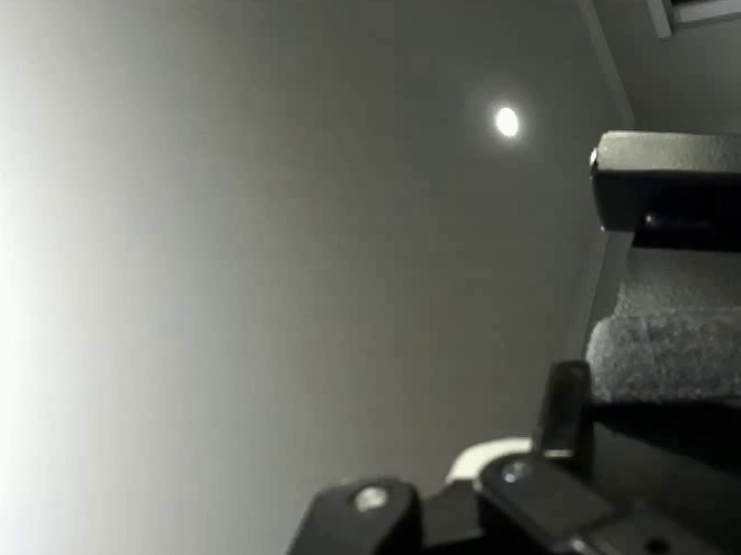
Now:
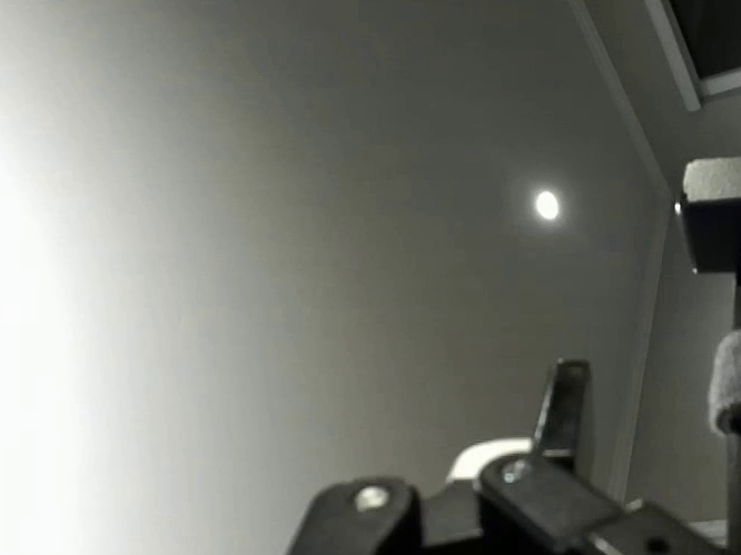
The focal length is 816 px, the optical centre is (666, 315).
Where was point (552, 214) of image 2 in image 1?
[512, 131]
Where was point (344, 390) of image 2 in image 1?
[288, 294]
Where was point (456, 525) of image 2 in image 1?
on the gripper
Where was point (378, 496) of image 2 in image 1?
on the gripper
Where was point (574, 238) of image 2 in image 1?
[533, 158]
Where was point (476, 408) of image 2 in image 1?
[422, 322]
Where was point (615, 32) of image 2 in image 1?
out of view
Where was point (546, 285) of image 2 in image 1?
[501, 204]
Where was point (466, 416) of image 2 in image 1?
[411, 329]
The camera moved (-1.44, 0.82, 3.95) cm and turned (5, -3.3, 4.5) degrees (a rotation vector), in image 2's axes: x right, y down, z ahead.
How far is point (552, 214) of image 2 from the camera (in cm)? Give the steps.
In image 1: (512, 131)
Lens distortion: small
Corrected for the turn = (512, 131) rotated by (-5, 3.3, -4.5) degrees = (551, 216)
Shift in y = 216 − 214 = 2 px, too small to triangulate
Estimated depth ≈ 379.7 cm
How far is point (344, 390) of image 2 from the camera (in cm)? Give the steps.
In image 1: (288, 294)
Lens distortion: small
Corrected for the turn = (288, 294) rotated by (-5, 3.3, -4.5) degrees = (345, 392)
Shift in y = 392 − 390 = 2 px, too small to triangulate
Estimated depth ≈ 237.8 cm
